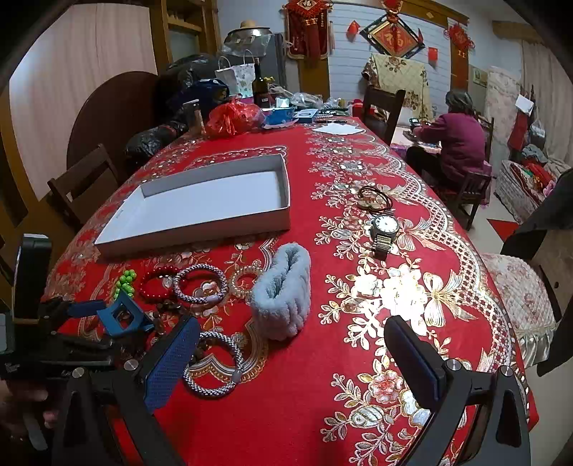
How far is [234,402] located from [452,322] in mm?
215

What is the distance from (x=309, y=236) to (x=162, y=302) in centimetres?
19.6

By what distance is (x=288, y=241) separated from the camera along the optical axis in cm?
27.3

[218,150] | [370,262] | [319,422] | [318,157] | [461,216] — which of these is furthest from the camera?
[461,216]

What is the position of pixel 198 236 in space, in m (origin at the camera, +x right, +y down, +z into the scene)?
(-0.118, -0.024, 0.280)

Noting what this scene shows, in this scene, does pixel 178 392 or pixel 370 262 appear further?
pixel 370 262

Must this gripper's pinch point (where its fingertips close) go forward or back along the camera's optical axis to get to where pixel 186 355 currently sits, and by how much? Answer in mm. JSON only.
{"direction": "back", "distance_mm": 37}

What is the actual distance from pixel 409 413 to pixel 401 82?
3.22 meters

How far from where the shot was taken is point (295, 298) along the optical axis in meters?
0.16

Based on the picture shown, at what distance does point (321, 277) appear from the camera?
229 millimetres

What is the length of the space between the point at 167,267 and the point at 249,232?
0.12 m

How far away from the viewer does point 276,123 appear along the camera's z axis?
0.71 meters

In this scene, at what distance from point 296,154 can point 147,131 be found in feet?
2.96

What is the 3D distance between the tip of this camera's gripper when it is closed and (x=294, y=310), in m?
0.03

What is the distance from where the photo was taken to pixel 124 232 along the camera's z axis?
33.9 centimetres

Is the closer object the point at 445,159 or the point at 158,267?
the point at 158,267

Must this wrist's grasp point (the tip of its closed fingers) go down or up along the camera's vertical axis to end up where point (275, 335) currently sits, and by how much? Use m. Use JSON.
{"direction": "down", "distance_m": 0.029}

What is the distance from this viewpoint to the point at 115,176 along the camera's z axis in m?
0.82

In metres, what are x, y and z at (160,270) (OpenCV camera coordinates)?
(-0.162, 0.021, 0.249)

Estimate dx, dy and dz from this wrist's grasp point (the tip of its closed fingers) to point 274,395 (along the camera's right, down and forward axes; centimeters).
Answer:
(-1.1, 7.5, 1.9)

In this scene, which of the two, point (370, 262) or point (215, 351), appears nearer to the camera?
point (215, 351)

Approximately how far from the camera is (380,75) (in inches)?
73.53

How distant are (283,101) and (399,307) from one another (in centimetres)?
106.5

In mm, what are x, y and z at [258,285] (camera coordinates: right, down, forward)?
(-22, 24, 170)

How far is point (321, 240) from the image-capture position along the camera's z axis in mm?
270

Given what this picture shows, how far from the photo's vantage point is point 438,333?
6.45 inches

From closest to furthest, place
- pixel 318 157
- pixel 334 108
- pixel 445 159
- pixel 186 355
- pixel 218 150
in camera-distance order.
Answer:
pixel 186 355 → pixel 318 157 → pixel 218 150 → pixel 334 108 → pixel 445 159
